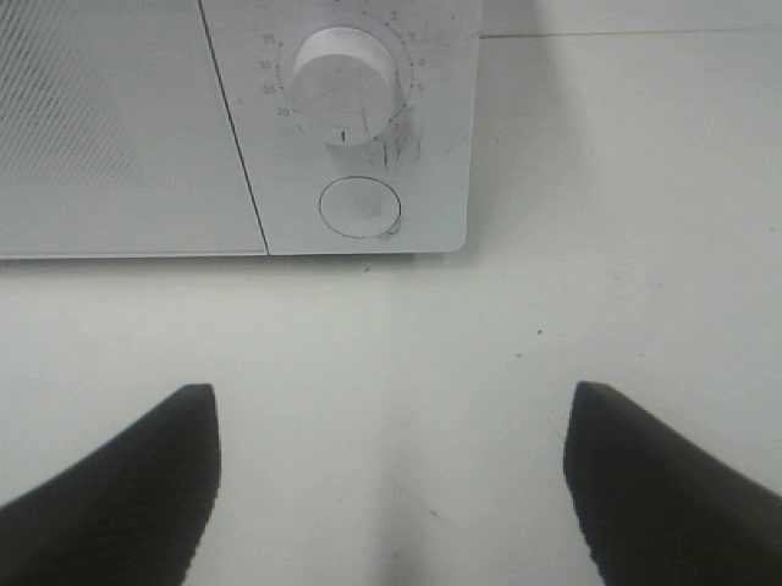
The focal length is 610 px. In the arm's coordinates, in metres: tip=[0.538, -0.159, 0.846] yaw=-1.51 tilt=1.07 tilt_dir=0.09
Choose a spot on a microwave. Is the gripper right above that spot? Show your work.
Microwave: at (172, 127)
Going straight down, the gripper lands at: (396, 573)
Gap right in the image ~ -0.083 m
Gap up in the image ~ 0.143 m
Image right, in the arm's axes = (cos(yaw), sin(yaw)) = (cos(-1.51), sin(-1.51)) = (0.061, -0.998)
Image up, in the arm's axes = (-sin(yaw), cos(yaw)) = (0.998, 0.061)
Move = gap right * image right + gap up * image up = -0.083 * (0.061, -0.998) + 0.143 * (0.998, 0.061) = (0.138, 0.092) m
Goal = tip + move = (0.538, -0.159) + (0.138, 0.092) = (0.676, -0.067) m
Length of the move = sqrt(0.138**2 + 0.092**2) = 0.166 m
Lined up (within 0.02 m)? 0.166 >= 0.02, so no
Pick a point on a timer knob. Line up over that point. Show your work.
Timer knob: at (343, 82)
Going straight down, the gripper lands at: (396, 573)
Gap right in the image ~ -0.014 m
Gap up in the image ~ 0.127 m
Image right, in the arm's axes = (cos(yaw), sin(yaw)) = (cos(-1.51), sin(-1.51)) = (0.061, -0.998)
Image up, in the arm's axes = (-sin(yaw), cos(yaw)) = (0.998, 0.061)
Move = gap right * image right + gap up * image up = -0.014 * (0.061, -0.998) + 0.127 * (0.998, 0.061) = (0.126, 0.022) m
Goal = tip + move = (0.538, -0.159) + (0.126, 0.022) = (0.664, -0.137) m
Length of the move = sqrt(0.126**2 + 0.022**2) = 0.128 m
Lined up to begin with (within 0.02 m)? 0.128 >= 0.02, so no
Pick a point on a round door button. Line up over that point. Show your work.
Round door button: at (359, 206)
Going straight down, the gripper lands at: (396, 573)
Gap right in the image ~ -0.013 m
Gap up in the image ~ 0.136 m
Image right, in the arm's axes = (cos(yaw), sin(yaw)) = (cos(-1.51), sin(-1.51)) = (0.061, -0.998)
Image up, in the arm's axes = (-sin(yaw), cos(yaw)) = (0.998, 0.061)
Move = gap right * image right + gap up * image up = -0.013 * (0.061, -0.998) + 0.136 * (0.998, 0.061) = (0.135, 0.021) m
Goal = tip + move = (0.538, -0.159) + (0.135, 0.021) = (0.673, -0.138) m
Length of the move = sqrt(0.135**2 + 0.021**2) = 0.137 m
Lined up to begin with (within 0.02 m)? 0.137 >= 0.02, so no
